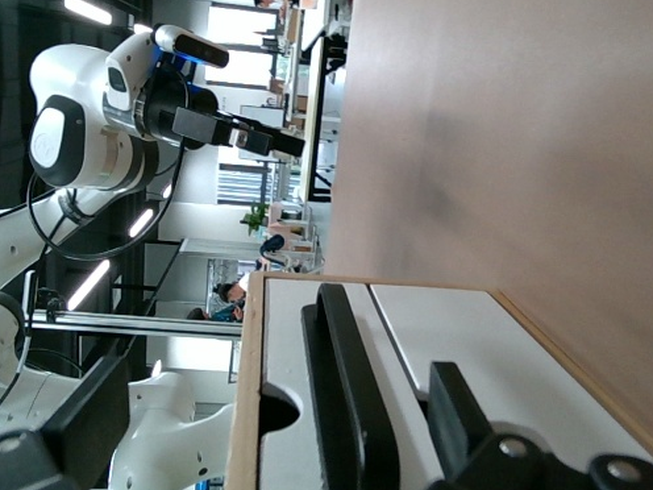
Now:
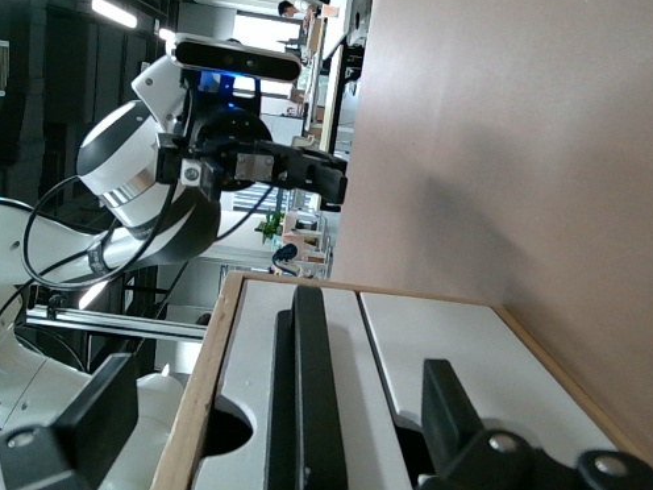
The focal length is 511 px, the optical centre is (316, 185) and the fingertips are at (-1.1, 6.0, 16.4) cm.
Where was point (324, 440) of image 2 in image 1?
[373, 410]
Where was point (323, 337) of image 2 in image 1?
[354, 329]
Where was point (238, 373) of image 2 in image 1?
[278, 362]
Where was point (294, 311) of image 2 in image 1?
[321, 306]
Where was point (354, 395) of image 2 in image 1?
[383, 376]
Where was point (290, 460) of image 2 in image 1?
[343, 429]
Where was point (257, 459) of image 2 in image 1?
[309, 431]
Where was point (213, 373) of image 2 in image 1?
[257, 364]
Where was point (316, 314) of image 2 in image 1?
[344, 308]
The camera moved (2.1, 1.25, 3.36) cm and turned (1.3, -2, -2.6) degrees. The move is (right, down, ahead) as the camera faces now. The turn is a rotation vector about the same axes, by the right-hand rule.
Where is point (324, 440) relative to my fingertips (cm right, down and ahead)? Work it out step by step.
Same point in image 1: (373, 410)
Lens distortion: small
Without the rotation = (373, 410) rotated by (-1.3, 2, 2.6) degrees = (381, 428)
Shift in x = 381 - 324 = 57 px
Pixels from centre = 381 - 316 = 65 px
Depth = (focal length * move right - pixels from centre * move ahead) / shift = (511 * 2.1 - 65 * 3.36) / 57 = (1073.1 - 218.4) / 57 = 854.7 / 57 = 15.0 cm
Right of the camera = (x - centre x) * depth / focal length = (324 - 316) * 15.0 / 511 = 0.2 cm
Down from the camera = (y - centre y) * depth / focal length = (440 - 185) * 15.0 / 511 = 7.5 cm
From the fingertips = (right, down, depth) - fingertips = (0.2, 7.5, 15.0) - (-1.1, 6.0, 16.4) = (1.3, 1.5, -1.4) cm
Is that point where the fingertips would close? maybe
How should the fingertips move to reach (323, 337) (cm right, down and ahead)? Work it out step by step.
Same point in image 1: (354, 329)
Lens distortion: small
Without the rotation = (354, 329) rotated by (-1.3, 2, 2.6) degrees = (365, 344)
Shift in x = 365 - 323 = 42 px
Pixels from centre = 365 - 316 = 49 px
Depth = (focal length * move right - pixels from centre * move ahead) / shift = (511 * 2.1 - 49 * 3.36) / 42 = (1073.1 - 164.64) / 42 = 908.46 / 42 = 21.6 cm
Right of the camera = (x - centre x) * depth / focal length = (323 - 316) * 21.6 / 511 = 0.3 cm
Down from the camera = (y - centre y) * depth / focal length = (337 - 185) * 21.6 / 511 = 6.4 cm
From the fingertips = (right, down, depth) - fingertips = (0.3, 6.4, 21.6) - (-1.1, 6.0, 16.4) = (1.4, 0.4, 5.2) cm
Is that point where the fingertips would close? no
